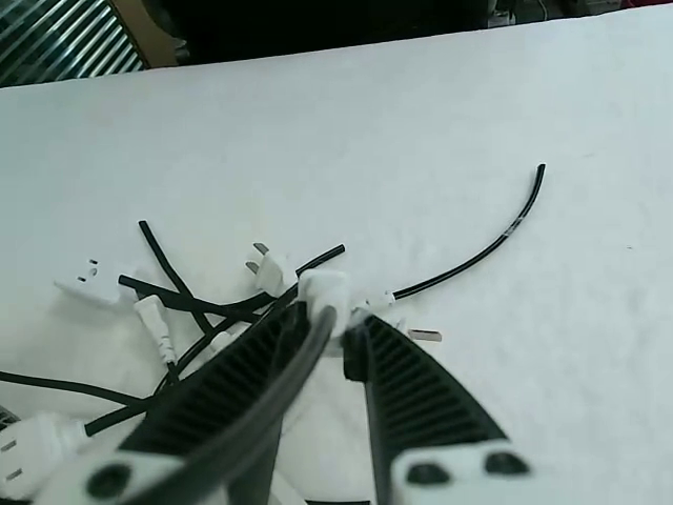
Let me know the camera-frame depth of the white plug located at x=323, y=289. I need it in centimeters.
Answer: Estimated at 13.2 cm.
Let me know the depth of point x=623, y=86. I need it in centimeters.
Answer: Estimated at 31.7 cm.
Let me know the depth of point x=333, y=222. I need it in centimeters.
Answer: Estimated at 29.0 cm.
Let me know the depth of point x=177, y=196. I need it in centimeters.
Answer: Estimated at 33.4 cm.
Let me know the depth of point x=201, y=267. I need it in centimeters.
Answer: Estimated at 28.8 cm.
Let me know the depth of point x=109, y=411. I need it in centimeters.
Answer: Estimated at 23.9 cm.
